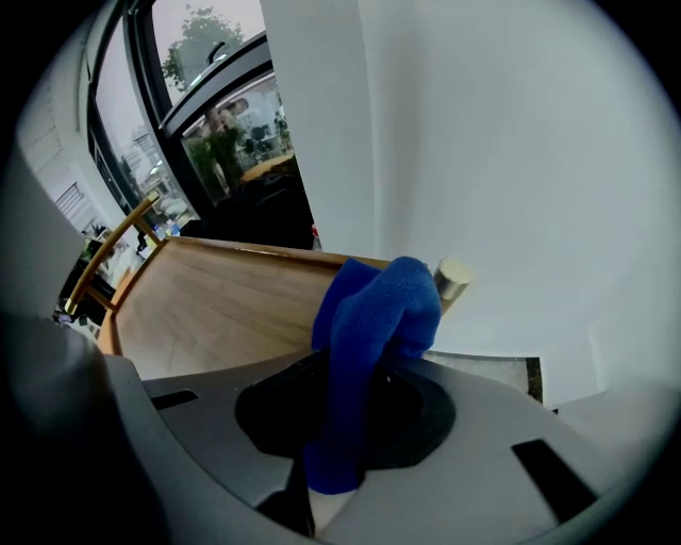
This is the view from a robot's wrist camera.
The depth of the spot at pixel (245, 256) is 20 centimetres.
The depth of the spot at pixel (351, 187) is 18 centimetres.
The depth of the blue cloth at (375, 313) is 8 centimetres.
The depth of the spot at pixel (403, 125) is 13 centimetres.
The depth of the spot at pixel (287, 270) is 17 centimetres.
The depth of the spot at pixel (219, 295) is 16 centimetres.
